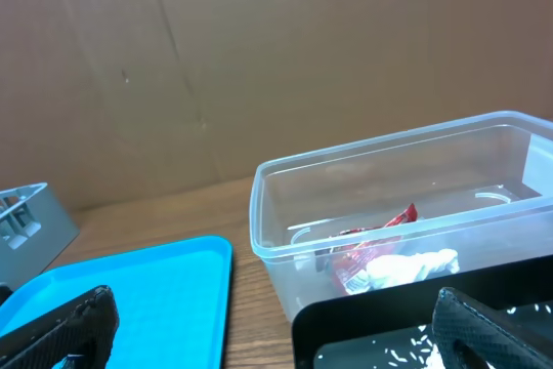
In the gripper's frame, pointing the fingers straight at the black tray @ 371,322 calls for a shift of 81 millimetres right and 151 millimetres down.
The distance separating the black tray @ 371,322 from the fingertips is 218 millimetres.
